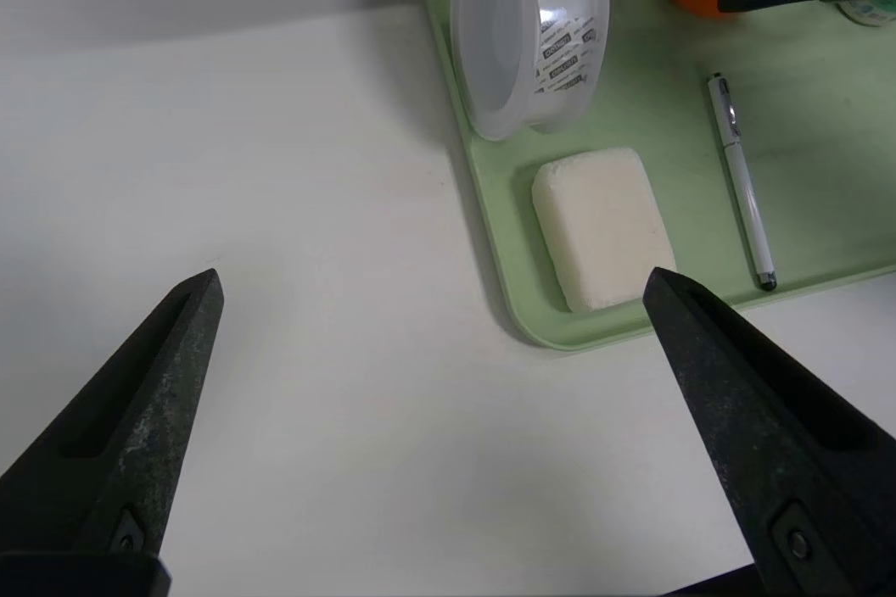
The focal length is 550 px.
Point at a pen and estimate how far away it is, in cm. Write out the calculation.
Location: (742, 179)
Endpoints: (714, 75), (769, 291)
Apparent span = √((769 − 714)² + (291 − 75)²) = 223 px
Actual span ≈ 13.9 cm
Depth = focal length × actual span ÷ apparent span = 550 × 13.9 ÷ 223 = 34.3 cm
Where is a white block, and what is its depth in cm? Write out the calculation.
Location: (603, 224)
Endpoints: (578, 153), (627, 302)
Apparent span = √((627 − 578)² + (302 − 153)²) = 157 px
Actual span ≈ 8.5 cm
Depth = focal length × actual span ÷ apparent span = 550 × 8.5 ÷ 157 = 29.8 cm
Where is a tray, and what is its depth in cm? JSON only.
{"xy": [524, 271], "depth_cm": 31.3}
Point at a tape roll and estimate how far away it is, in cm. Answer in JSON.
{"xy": [530, 58], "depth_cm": 23.8}
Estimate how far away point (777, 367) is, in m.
0.09
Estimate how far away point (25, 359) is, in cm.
27.7
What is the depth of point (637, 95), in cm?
34.0
